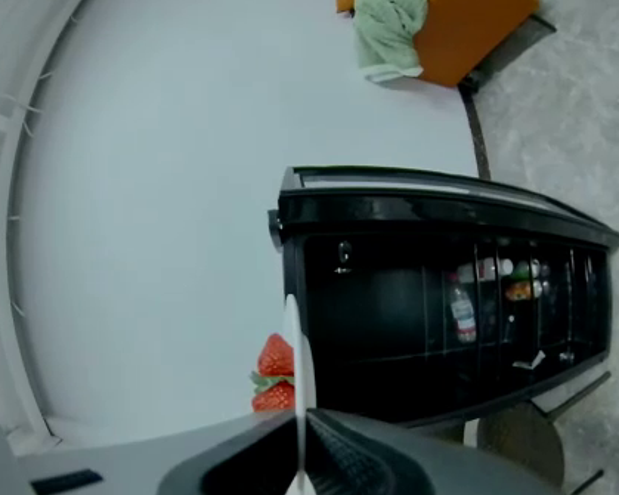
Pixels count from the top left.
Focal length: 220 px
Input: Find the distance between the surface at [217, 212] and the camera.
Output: Looks like 33.8 in.
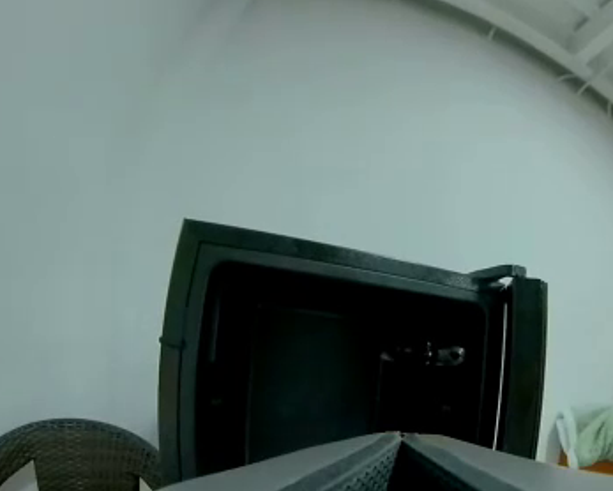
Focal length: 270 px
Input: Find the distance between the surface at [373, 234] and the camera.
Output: Looks like 33.0 in.
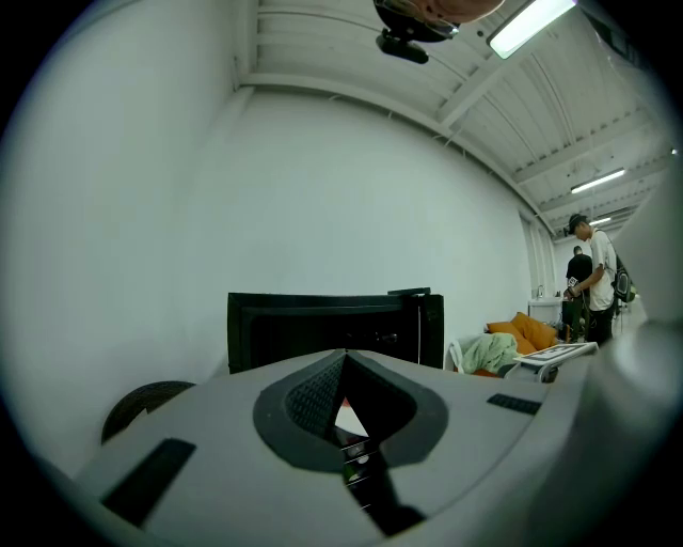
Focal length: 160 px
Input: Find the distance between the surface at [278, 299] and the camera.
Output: Looks like 9.5 in.
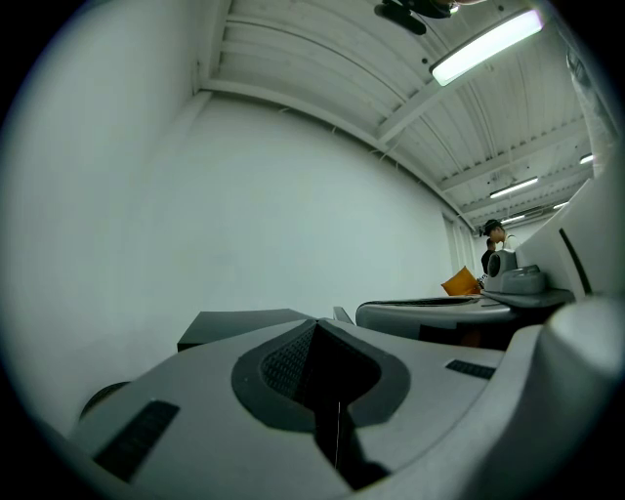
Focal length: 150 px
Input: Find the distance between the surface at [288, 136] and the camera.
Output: Looks like 42.3 in.
